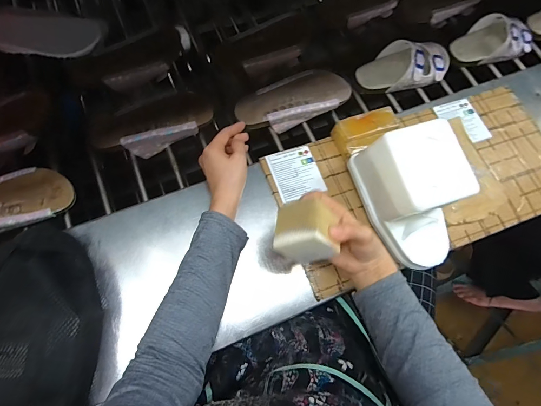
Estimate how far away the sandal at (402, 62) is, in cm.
57.2
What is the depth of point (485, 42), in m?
0.582
